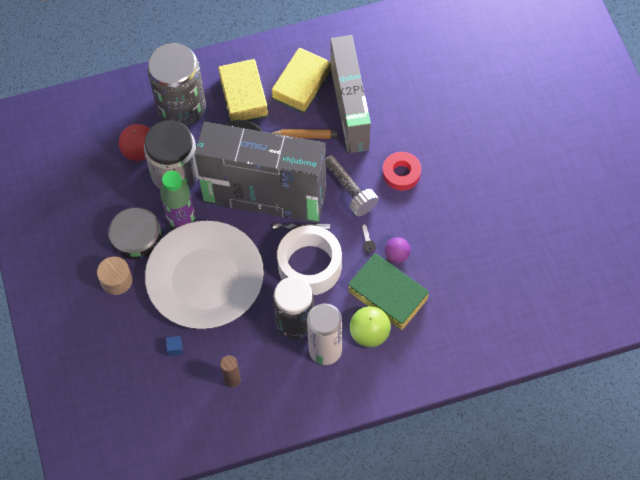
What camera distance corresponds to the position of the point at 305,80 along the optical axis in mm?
2246

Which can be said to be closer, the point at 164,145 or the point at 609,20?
the point at 164,145

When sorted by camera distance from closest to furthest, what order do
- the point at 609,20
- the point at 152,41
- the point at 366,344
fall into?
1. the point at 366,344
2. the point at 609,20
3. the point at 152,41

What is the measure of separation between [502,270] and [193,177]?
54.2 centimetres

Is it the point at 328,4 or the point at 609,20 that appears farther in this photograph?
the point at 328,4

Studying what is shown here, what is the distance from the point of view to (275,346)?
2.06 m

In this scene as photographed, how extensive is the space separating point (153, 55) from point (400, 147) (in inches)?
17.76

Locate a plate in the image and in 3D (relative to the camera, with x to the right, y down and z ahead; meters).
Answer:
[204, 274], at (-0.191, 0.057, 2.116)

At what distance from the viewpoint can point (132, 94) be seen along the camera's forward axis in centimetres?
227.7

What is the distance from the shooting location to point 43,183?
86.62 inches

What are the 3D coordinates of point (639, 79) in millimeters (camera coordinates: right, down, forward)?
(568, -285, 2275)

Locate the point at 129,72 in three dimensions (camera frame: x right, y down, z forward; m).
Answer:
(-0.342, -0.301, 2.297)

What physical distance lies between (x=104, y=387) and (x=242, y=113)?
53.2 centimetres

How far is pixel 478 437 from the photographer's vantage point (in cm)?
291.2

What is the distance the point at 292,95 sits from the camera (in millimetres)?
2233

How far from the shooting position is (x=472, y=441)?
2.91m

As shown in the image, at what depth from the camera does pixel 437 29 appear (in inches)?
91.66

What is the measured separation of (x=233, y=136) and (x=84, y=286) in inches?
14.03
